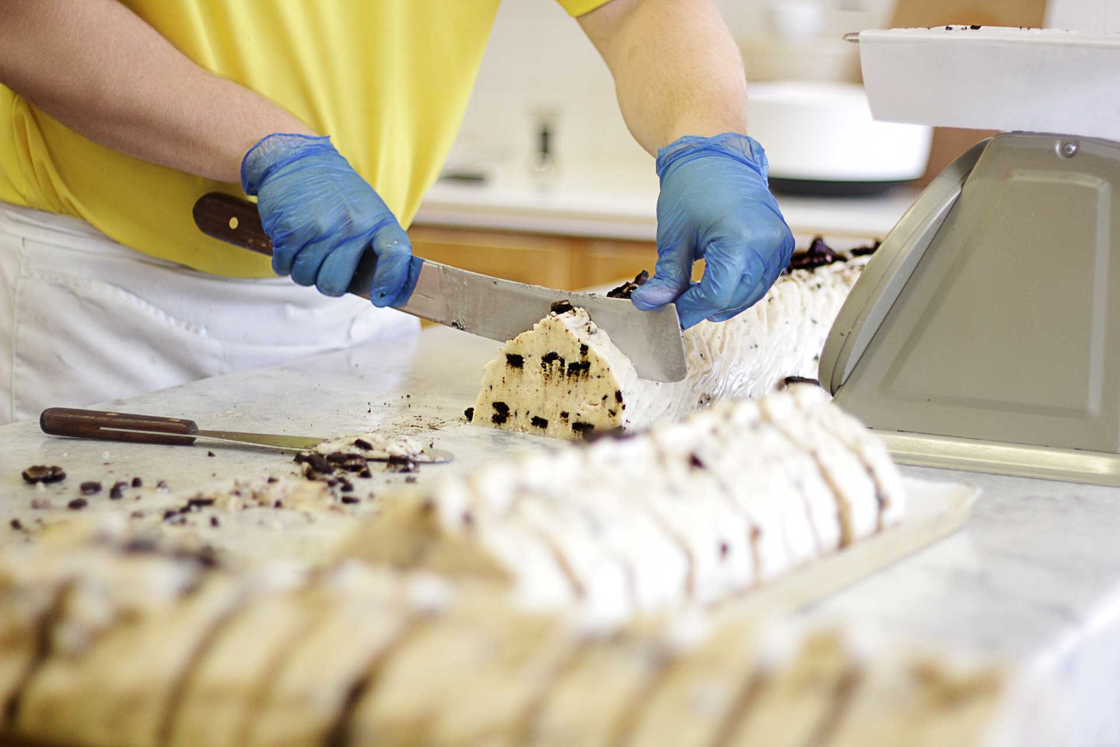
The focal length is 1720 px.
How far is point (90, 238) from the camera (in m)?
1.42
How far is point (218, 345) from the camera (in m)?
1.46
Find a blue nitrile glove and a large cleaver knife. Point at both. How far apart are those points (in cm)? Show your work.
Blue nitrile glove: at (716, 229), depth ≈ 127.0 cm
Large cleaver knife: at (479, 297), depth ≈ 127.2 cm
Offset in the image plane ≈ 18.1 cm
Depth offset = 127.2 − 127.0 = 0.2 cm
Distance = √(offset in the image plane² + depth offset²) = √(18.1² + 0.2²) = 18.1 cm
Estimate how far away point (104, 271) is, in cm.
141.8
